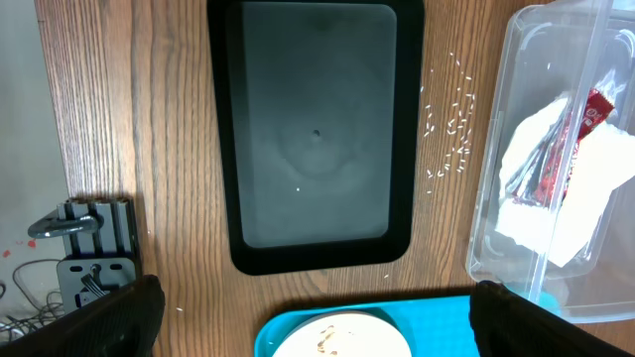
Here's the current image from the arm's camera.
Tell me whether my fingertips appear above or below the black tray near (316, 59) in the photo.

The fingertips appear below the black tray near (316, 59) in the photo.

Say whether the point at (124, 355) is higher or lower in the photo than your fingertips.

The point at (124, 355) is lower in the photo.

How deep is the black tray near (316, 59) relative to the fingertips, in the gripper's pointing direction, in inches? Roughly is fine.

About 10 inches, forward only.

